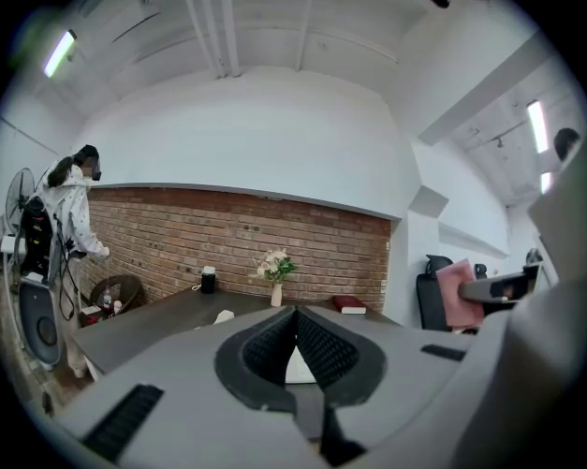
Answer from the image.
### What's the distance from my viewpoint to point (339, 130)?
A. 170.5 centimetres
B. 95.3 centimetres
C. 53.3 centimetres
B

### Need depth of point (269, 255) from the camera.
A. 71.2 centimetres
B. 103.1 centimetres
A

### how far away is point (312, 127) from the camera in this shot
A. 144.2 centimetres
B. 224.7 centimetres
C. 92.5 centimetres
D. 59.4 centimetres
C

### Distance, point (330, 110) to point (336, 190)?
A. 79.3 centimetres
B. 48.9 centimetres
A

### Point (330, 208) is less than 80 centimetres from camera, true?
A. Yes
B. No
B

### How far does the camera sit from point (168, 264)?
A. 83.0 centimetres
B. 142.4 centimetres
A

